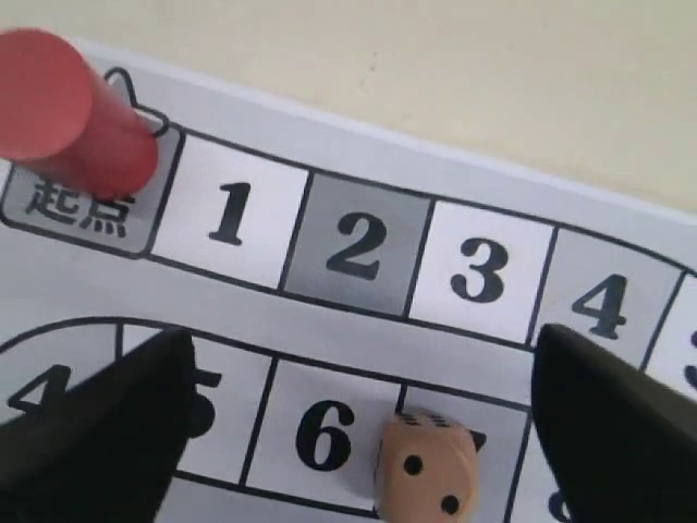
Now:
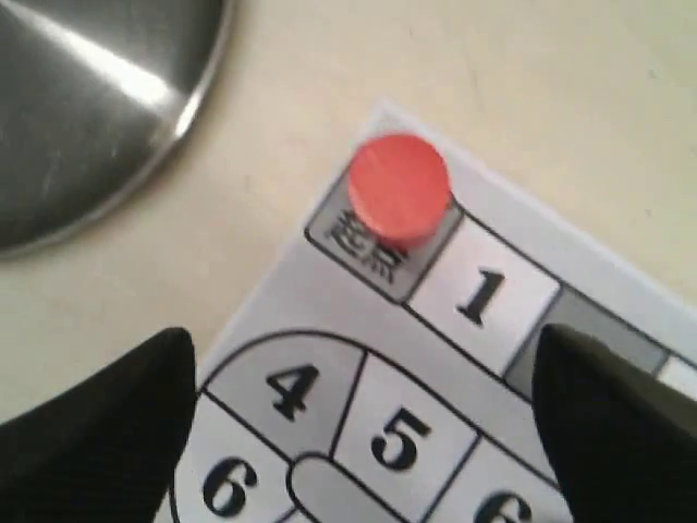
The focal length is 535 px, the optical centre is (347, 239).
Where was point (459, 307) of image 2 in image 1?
[209, 234]
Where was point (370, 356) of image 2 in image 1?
[126, 327]
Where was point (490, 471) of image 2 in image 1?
[299, 390]
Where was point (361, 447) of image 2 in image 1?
hidden
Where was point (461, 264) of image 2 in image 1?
[196, 187]
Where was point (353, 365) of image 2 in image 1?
[110, 344]
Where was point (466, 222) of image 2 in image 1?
[189, 141]
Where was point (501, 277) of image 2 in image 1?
[246, 185]
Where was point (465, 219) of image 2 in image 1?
[187, 138]
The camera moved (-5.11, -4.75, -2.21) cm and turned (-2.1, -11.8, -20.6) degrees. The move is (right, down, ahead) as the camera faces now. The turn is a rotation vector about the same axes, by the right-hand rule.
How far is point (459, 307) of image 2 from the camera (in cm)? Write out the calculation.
Match in image 1: (209, 234)
Lens distortion: small
Without the rotation = (209, 234) rotated by (2.1, 11.8, 20.6) degrees = (333, 188)
Parallax in x = 333 − 459 = -126 px
Pixels from centre = 333 − 347 = -14 px
Depth = (focal length × move right − pixels from centre × move ahead) / parallax = (535 × (-5.11) − (-14) × (-2.21)) / (-126) = (-2733.85 − 30.94) / (-126) = -2764.79 / (-126) = 21.9 cm
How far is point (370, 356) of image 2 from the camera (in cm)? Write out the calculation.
Match in image 1: (126, 327)
Lens distortion: small
Without the rotation = (126, 327) rotated by (2.1, 11.8, 20.6) degrees = (233, 243)
Parallax in x = 233 − 370 = -137 px
Pixels from centre = 233 − 347 = -114 px
Depth = (focal length × move right − pixels from centre × move ahead) / parallax = (535 × (-5.11) − (-114) × (-2.21)) / (-137) = (-2733.85 − 251.94) / (-137) = -2985.79 / (-137) = 21.8 cm
